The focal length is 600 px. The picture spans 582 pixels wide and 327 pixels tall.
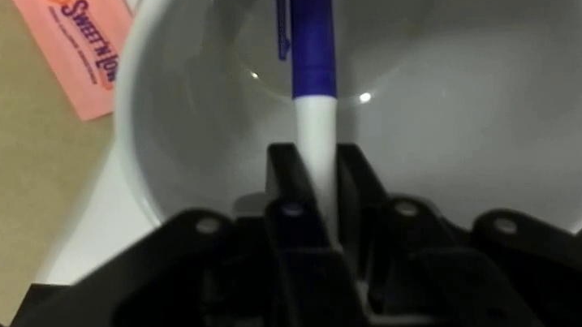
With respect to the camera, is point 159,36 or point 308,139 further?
point 308,139

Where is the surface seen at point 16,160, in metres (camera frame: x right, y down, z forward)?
(-0.109, -0.001, 0.226)

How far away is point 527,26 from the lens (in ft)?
0.56

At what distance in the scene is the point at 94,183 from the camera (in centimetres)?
23.9

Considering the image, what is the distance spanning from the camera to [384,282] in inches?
5.34

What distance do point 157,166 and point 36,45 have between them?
91mm

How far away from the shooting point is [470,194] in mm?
182

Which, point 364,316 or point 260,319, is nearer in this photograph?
point 364,316

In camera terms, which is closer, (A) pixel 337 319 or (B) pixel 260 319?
(A) pixel 337 319

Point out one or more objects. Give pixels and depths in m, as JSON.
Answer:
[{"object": "pen", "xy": [312, 60], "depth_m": 0.166}]

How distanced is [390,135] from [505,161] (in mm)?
43

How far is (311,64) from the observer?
0.545ft

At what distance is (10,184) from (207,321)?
148 millimetres

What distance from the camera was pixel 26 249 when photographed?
253mm

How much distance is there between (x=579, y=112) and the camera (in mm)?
156

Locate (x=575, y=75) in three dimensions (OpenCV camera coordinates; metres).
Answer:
(0.069, -0.022, 0.157)

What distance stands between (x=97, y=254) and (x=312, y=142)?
14.1 cm

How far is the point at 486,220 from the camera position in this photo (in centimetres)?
13.1
